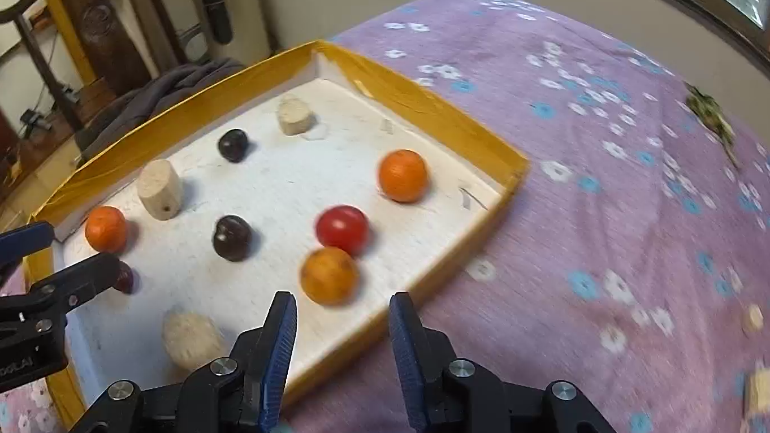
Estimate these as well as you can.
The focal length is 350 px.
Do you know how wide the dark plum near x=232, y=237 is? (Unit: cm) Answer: About 2.5 centimetres
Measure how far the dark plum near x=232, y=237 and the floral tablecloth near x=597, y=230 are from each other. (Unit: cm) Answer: About 24.9 centimetres
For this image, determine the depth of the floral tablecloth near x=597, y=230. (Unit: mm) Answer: About 198 millimetres
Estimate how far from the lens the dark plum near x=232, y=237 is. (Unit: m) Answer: About 0.204 metres
